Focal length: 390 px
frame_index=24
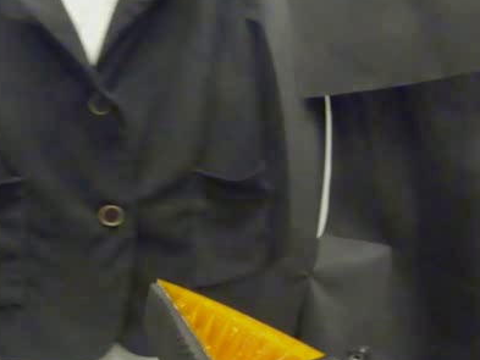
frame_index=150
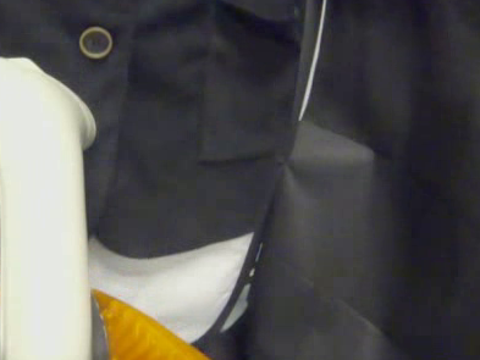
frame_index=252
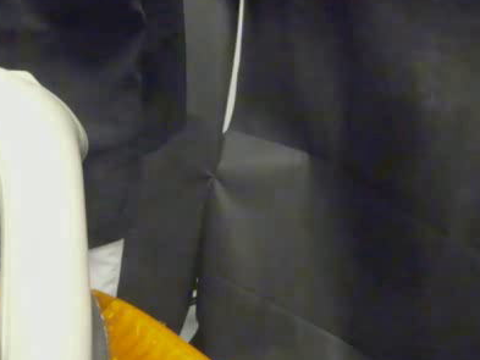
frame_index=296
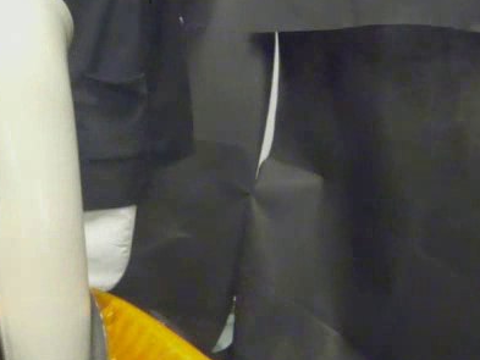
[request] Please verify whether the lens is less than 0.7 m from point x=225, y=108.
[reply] No
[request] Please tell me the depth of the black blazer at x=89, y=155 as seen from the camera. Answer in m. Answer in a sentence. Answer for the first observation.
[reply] The black blazer at x=89, y=155 lies at roughly 0.359 m from the camera.
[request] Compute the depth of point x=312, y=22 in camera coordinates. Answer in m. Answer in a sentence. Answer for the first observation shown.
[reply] The distance from the camera to point x=312, y=22 is 0.918 m.
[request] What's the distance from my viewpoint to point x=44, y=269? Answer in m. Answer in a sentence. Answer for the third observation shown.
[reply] Point x=44, y=269 has a depth from the camera of 0.099 m.
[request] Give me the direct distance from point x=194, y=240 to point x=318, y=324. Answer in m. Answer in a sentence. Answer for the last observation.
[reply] Between point x=194, y=240 and point x=318, y=324, the distance is 0.537 m.
